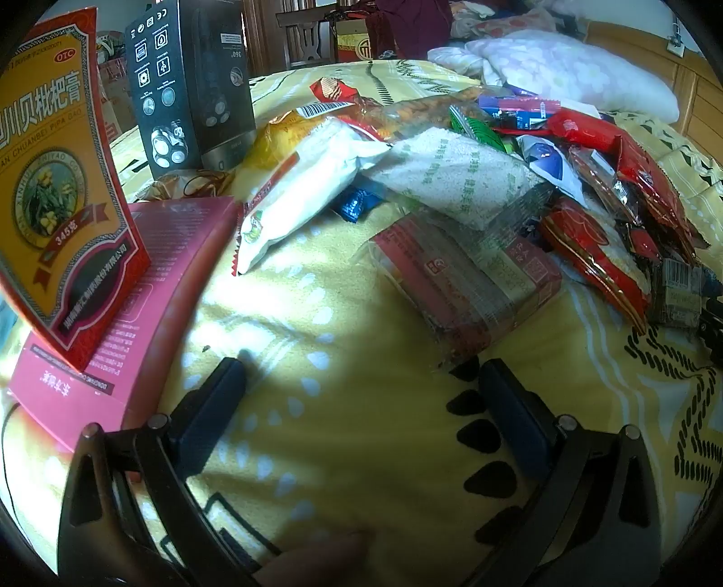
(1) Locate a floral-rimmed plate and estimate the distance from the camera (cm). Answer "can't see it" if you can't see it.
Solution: can't see it
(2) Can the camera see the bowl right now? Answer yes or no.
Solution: No
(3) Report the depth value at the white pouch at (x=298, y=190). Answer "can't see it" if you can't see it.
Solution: Approx. 13.9 centimetres
